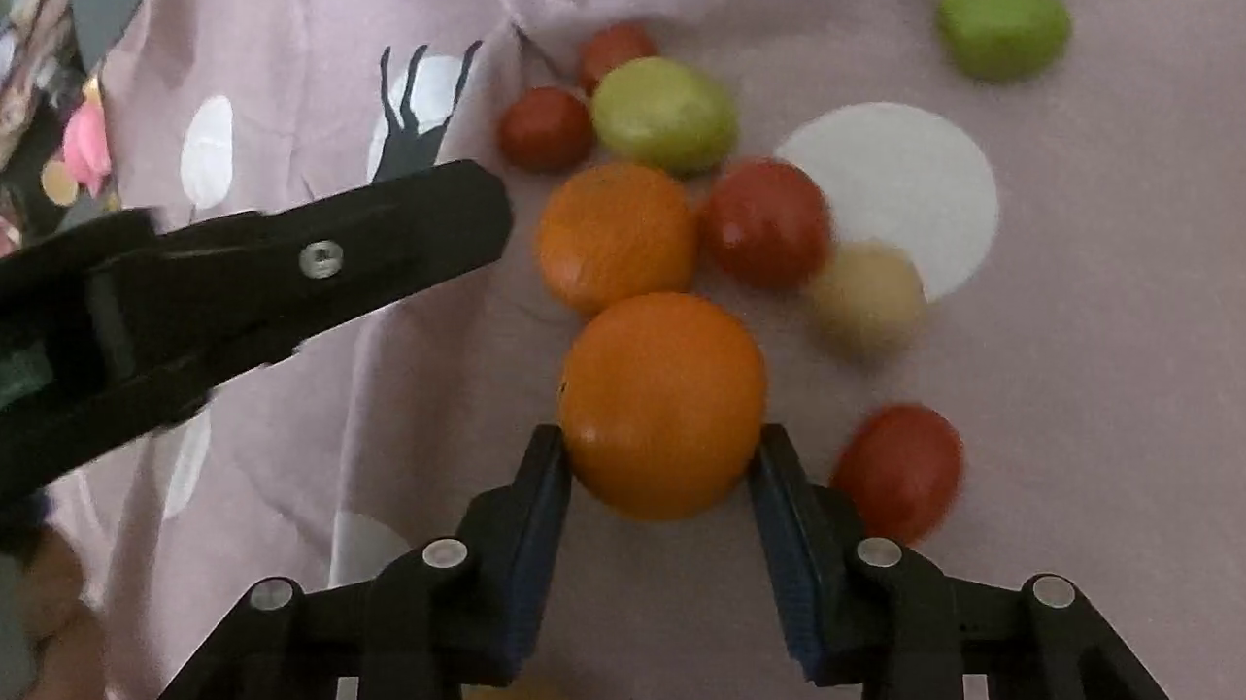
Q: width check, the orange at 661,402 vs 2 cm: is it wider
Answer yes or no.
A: yes
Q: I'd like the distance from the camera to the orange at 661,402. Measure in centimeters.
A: approximately 10.2 cm
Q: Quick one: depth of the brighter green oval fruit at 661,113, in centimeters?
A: approximately 15.8 cm
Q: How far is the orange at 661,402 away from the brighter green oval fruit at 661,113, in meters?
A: approximately 0.087 m
